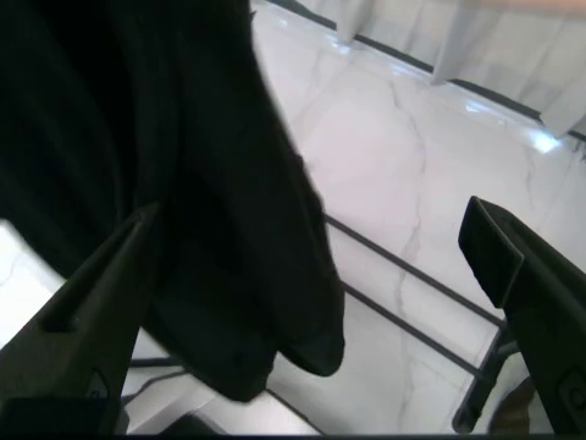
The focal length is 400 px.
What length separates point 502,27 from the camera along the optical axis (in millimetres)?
1193

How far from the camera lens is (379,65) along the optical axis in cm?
144.1

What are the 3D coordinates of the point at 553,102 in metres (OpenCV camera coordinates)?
(0.813, -0.368, 1.240)

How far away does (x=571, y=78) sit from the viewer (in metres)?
1.16

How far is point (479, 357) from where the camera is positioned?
0.95 m

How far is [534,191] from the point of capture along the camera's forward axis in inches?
46.45

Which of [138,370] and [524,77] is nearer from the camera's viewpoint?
[138,370]

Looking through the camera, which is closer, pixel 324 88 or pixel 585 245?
pixel 585 245

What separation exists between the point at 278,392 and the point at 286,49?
46.82 inches

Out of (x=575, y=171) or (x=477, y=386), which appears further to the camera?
(x=575, y=171)

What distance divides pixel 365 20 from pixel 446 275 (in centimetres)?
95.4

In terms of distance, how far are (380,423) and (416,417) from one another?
0.278ft

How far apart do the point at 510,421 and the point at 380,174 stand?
0.71 m

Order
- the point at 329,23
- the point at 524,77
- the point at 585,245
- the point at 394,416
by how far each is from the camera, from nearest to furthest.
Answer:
the point at 394,416 < the point at 585,245 < the point at 524,77 < the point at 329,23

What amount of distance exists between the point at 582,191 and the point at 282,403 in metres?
1.09

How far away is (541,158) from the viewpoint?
123.9 centimetres

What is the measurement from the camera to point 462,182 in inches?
47.11

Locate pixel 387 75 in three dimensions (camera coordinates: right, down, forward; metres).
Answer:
(0.336, -0.516, 1.416)

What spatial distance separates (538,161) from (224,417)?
116.4cm

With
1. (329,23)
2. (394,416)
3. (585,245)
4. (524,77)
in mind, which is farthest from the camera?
(329,23)

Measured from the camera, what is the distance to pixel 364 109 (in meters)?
1.34

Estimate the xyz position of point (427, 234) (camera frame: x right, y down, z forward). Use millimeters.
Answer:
(376, 39, 1114)

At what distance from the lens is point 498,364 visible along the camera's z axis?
0.93m
